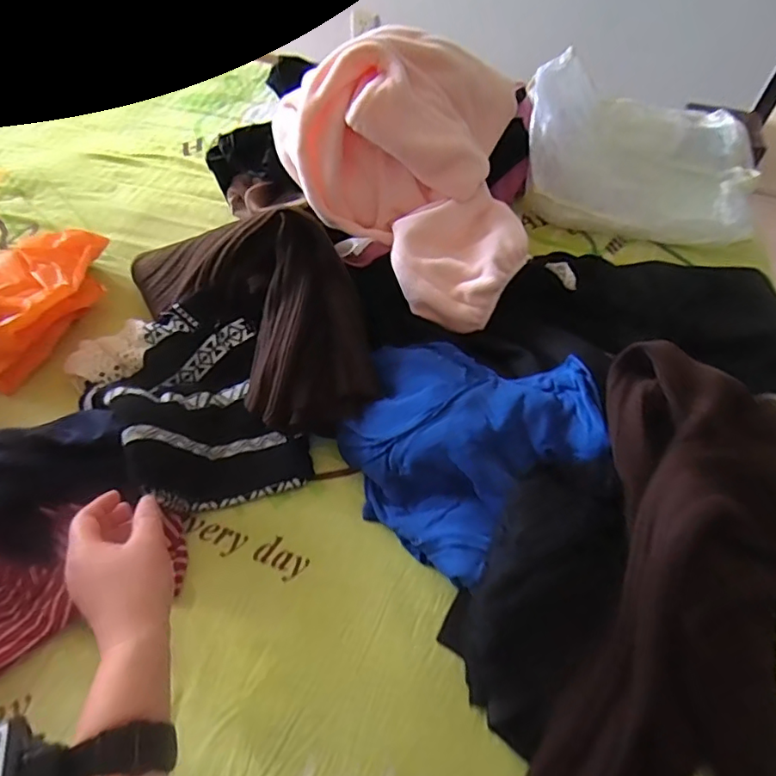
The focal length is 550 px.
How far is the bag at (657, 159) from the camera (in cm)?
90.3
